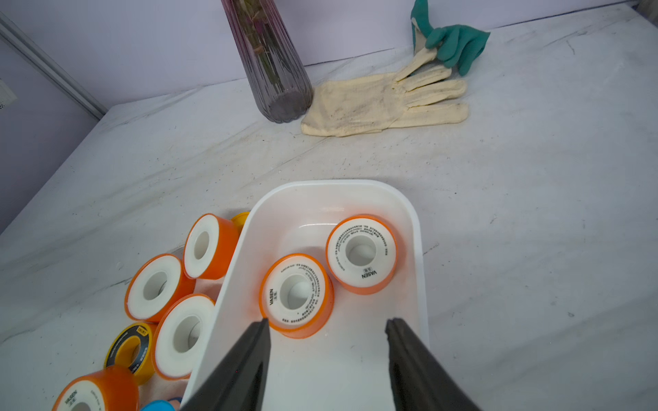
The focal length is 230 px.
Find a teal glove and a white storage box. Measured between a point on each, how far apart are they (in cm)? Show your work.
Teal glove: at (460, 39), depth ≈ 33.7 cm
White storage box: at (331, 183), depth ≈ 23.3 cm
Difference in the image plane ≈ 27.9 cm
Depth difference = 33.7 − 23.3 = 10.4 cm
Total distance = √(difference in the image plane² + depth difference²) = √(27.9² + 10.4²) = 29.8 cm
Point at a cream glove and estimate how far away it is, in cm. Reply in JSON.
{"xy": [373, 103], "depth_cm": 36.8}
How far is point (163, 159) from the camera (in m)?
0.446
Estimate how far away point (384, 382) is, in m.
0.191
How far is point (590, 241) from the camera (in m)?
0.212
